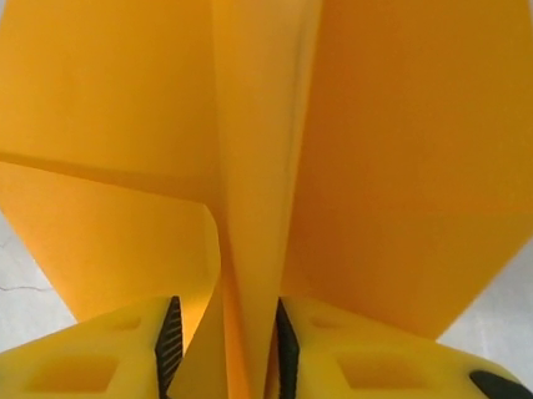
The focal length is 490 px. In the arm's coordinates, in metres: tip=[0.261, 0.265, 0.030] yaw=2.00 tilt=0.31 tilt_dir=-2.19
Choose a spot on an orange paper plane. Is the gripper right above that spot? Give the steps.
Orange paper plane: at (411, 86)
Where the gripper would land: (230, 302)
Gap right in the picture ≈ 0.034 m
Gap up in the picture ≈ 0.044 m
Picture right, in the arm's axes = (cos(yaw), sin(yaw)) = (cos(2.00), sin(2.00)) = (-0.416, 0.909)
Picture up, in the arm's axes = (-sin(yaw), cos(yaw)) = (-0.909, -0.416)
Move = gap right * picture right + gap up * picture up = 0.034 * (-0.416, 0.909) + 0.044 * (-0.909, -0.416) = (-0.054, 0.013) m
Target = tip + move = (0.261, 0.265) + (-0.054, 0.013) = (0.207, 0.278) m
Length of the move = sqrt((-0.054)^2 + 0.013^2) = 0.056 m
Lined up (within 0.02 m)? 0.056 >= 0.02, so no
